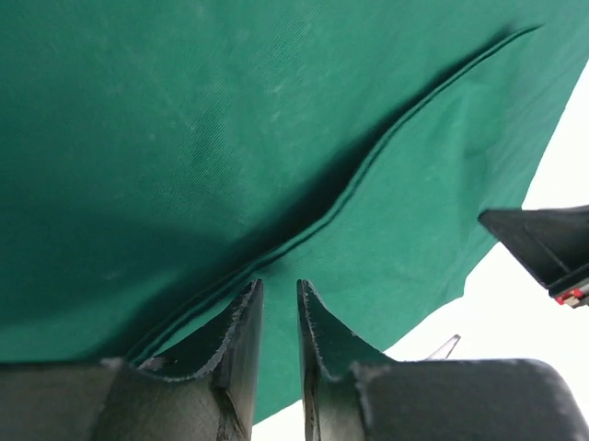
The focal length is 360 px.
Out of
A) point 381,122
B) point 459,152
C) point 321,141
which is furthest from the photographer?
point 459,152

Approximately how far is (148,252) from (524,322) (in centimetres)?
88.5

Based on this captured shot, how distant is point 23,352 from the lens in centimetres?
12.1

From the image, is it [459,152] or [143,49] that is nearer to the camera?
[143,49]

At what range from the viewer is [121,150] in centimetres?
10.8

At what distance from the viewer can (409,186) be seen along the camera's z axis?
248 mm

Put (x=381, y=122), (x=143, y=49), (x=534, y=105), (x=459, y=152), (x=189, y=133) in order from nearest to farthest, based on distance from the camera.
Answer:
(x=143, y=49), (x=189, y=133), (x=381, y=122), (x=459, y=152), (x=534, y=105)

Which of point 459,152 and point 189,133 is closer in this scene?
point 189,133

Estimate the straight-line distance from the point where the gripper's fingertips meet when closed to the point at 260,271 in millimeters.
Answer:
32

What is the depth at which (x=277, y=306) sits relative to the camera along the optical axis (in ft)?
0.648

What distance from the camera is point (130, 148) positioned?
110mm

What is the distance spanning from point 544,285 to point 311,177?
250 millimetres

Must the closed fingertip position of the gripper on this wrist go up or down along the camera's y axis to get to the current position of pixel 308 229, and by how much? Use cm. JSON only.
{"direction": "up", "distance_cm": 2.1}

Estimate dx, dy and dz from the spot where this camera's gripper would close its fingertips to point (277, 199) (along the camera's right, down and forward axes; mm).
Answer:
(-2, -35, 18)

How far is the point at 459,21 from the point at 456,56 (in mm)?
21

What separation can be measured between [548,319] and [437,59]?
0.783 meters

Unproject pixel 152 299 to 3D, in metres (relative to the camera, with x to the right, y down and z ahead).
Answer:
(-0.061, 0.031, 0.146)

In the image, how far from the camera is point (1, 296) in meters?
0.107

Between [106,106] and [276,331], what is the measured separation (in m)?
0.146

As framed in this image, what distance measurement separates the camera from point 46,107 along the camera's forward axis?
8.9 cm

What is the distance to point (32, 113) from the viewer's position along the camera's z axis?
88 mm

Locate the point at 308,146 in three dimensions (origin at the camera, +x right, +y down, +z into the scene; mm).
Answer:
(4, -35, 162)

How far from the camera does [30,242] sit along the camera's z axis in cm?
10.4

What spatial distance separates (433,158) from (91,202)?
217mm

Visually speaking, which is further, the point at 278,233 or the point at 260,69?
the point at 278,233

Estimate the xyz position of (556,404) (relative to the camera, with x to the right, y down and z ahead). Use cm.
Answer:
(2.3, 1.6, 3.2)

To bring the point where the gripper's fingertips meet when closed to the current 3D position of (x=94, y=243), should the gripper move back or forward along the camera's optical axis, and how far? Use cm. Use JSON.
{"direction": "back", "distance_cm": 3.0}
